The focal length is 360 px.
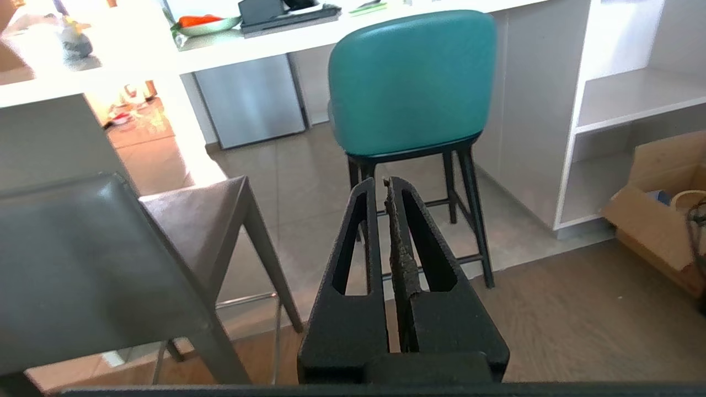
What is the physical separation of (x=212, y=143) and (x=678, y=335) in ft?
8.990

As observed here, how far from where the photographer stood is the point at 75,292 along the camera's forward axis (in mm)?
441

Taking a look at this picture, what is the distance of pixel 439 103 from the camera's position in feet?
2.616

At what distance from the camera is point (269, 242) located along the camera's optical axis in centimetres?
92.7

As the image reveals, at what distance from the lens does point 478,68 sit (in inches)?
29.81

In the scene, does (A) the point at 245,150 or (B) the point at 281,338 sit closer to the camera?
(B) the point at 281,338

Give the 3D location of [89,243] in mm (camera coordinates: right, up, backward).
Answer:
(-308, -51, -408)

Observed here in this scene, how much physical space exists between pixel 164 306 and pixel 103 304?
7.3 centimetres

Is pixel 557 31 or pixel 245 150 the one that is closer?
pixel 557 31

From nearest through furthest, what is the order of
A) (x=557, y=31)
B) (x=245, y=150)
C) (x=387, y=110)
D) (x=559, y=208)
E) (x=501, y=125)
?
(x=387, y=110)
(x=557, y=31)
(x=559, y=208)
(x=501, y=125)
(x=245, y=150)

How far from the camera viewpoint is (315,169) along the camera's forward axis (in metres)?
2.089

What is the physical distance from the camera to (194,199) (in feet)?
2.519

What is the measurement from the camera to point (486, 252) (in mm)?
1099

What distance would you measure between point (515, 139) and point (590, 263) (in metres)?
0.493

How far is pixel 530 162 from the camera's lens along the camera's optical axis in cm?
122.9

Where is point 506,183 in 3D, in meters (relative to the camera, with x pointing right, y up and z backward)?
(0.614, 0.067, -1.438)

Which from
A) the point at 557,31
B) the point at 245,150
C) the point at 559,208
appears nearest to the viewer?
the point at 557,31

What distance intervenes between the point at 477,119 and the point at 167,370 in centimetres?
115.9

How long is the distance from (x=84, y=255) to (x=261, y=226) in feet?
1.582

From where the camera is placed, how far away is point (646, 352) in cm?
91.2

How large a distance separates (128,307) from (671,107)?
1.424 m

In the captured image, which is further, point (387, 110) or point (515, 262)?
point (515, 262)

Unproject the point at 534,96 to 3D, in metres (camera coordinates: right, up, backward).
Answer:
(0.572, 0.331, -1.124)
